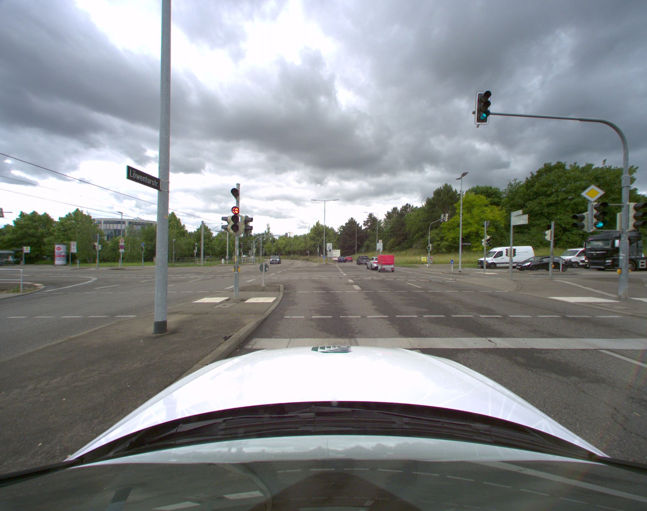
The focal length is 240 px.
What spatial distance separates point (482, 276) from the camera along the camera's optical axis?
17.4 metres

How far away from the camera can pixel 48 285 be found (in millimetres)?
13664

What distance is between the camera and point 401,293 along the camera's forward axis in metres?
9.59

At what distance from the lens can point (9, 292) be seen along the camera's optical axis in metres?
10.7

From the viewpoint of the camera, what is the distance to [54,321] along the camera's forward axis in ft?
19.3

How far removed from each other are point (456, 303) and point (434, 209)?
50321 millimetres

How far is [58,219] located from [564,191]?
10031 centimetres

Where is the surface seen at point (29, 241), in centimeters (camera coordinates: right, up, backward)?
(-6360, 272, -5162)

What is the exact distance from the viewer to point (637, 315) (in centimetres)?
585

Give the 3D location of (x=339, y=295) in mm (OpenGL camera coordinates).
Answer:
(408, -1532, -8995)

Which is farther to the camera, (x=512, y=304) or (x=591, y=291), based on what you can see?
(x=591, y=291)

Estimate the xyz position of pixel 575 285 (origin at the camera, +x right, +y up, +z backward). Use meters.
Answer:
(11.40, -1.43, -11.17)

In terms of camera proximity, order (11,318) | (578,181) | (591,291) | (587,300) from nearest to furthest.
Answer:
1. (11,318)
2. (587,300)
3. (591,291)
4. (578,181)

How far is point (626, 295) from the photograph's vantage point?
27.7 ft

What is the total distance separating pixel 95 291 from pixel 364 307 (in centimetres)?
1231

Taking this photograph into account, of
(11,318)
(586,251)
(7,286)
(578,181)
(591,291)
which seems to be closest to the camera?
(11,318)

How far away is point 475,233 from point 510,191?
17314 mm

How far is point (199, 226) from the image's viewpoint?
7089 centimetres

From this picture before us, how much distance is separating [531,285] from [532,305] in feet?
18.3

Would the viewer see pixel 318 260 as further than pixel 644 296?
Yes

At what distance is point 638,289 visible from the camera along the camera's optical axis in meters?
9.78

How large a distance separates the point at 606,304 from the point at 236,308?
10.8 metres

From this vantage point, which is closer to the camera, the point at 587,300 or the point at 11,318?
the point at 11,318
